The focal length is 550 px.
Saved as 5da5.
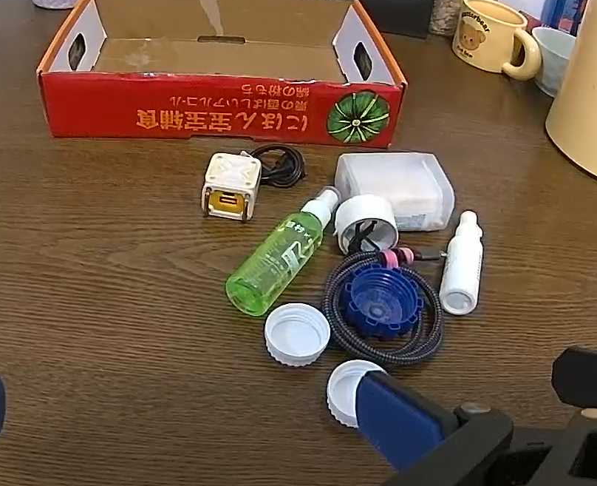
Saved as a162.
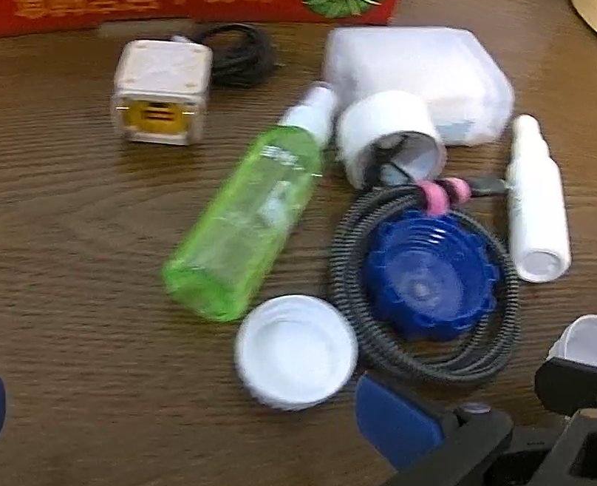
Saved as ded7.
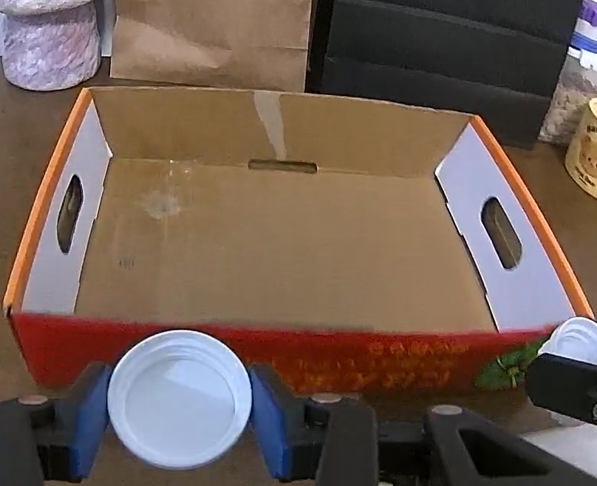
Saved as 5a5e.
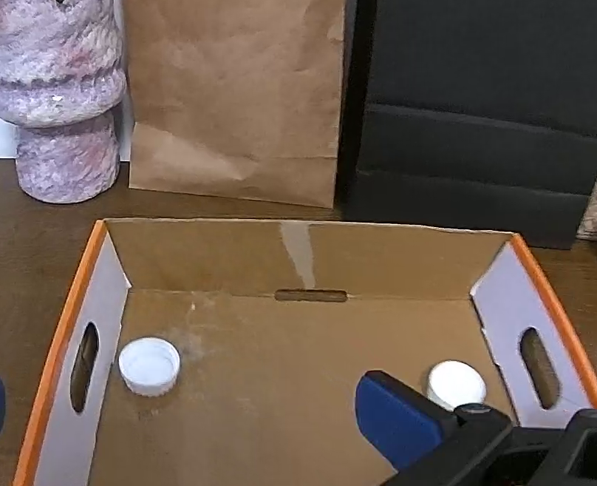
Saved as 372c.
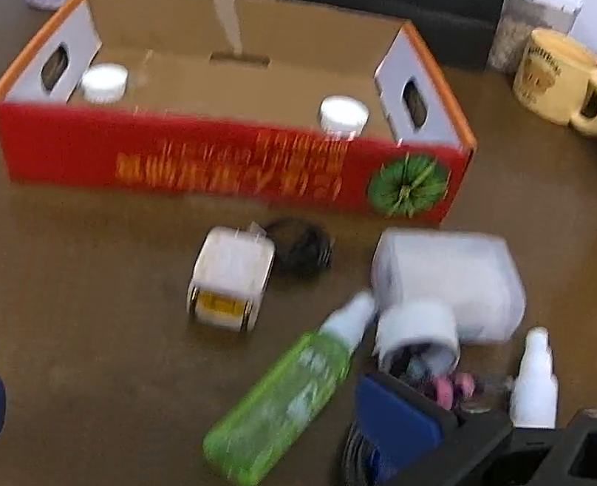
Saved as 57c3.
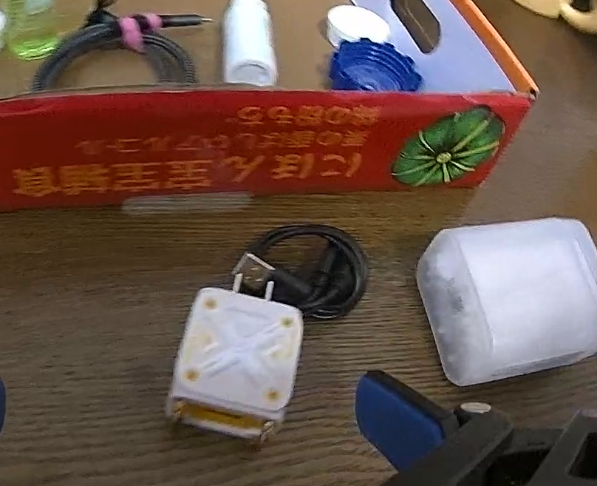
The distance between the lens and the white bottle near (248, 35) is 29.0 cm.
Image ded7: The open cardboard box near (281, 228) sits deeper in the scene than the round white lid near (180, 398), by 27.9 cm.
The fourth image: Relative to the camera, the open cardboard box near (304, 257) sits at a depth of 42.6 cm.
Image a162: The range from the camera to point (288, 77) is 30.0 cm.
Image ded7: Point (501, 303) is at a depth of 38.1 cm.
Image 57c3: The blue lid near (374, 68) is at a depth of 31.1 cm.
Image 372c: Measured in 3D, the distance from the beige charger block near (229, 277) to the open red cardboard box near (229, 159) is 9.6 cm.
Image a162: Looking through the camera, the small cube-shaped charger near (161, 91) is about 23.0 cm away.
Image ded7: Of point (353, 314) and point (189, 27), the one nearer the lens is point (353, 314).
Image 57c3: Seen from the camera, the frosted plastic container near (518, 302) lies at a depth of 21.4 cm.
